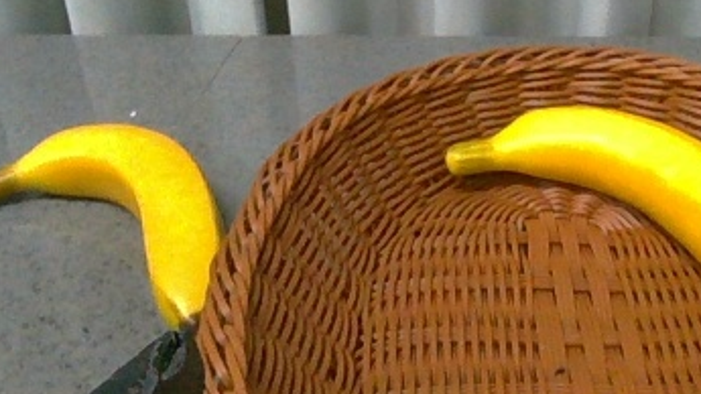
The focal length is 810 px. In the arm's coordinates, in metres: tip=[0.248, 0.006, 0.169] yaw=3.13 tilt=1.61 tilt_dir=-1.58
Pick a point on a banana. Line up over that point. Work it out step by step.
Banana: pixel (131, 185)
Going straight down, the gripper lands: below the image
Offset right in the image ~ -0.158 m
Offset up in the image ~ 0.254 m
Image right, in the arm's axes = (cos(yaw), sin(yaw)) = (cos(3.13), sin(3.13)) = (-1.000, 0.012)
Image up, in the arm's axes = (-sin(yaw), cos(yaw)) = (-0.012, -1.000)
Move = offset right * image right + offset up * image up = -0.158 * (-1.000, 0.012) + 0.254 * (-0.012, -1.000) = (0.155, -0.256) m
Goal = tip + move = (0.248, 0.006) + (0.155, -0.256) = (0.403, -0.250) m
Distance to move = sqrt(0.155**2 + (-0.256)**2) = 0.299 m
Lined up before the move (within 0.02 m)? 0.299 >= 0.02, so no
